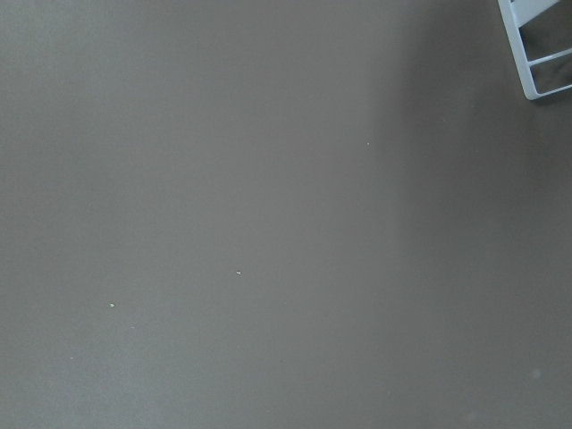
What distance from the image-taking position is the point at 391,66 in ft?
1.11

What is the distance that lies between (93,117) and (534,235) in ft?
1.23

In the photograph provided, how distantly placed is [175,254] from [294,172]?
0.390 feet

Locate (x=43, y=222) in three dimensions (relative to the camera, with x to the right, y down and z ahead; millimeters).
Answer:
(-201, 4, 343)

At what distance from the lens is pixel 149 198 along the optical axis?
1.122ft

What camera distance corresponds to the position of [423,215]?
0.34m

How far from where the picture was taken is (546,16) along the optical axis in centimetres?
33.6

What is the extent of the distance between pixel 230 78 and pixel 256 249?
142mm

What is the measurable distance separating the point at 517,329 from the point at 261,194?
0.24m

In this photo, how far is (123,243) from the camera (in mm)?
344

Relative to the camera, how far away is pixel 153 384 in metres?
0.35

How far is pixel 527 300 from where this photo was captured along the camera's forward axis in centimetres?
34.6

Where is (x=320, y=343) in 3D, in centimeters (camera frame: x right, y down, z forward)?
(2.8, 10.6, 34.7)

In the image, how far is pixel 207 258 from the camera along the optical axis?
0.34 metres

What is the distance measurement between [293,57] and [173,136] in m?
0.12

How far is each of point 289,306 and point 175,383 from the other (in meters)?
0.12

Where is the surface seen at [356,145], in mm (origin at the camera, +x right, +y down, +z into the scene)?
(57, -59, 340)

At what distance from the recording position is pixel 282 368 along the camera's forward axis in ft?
1.14
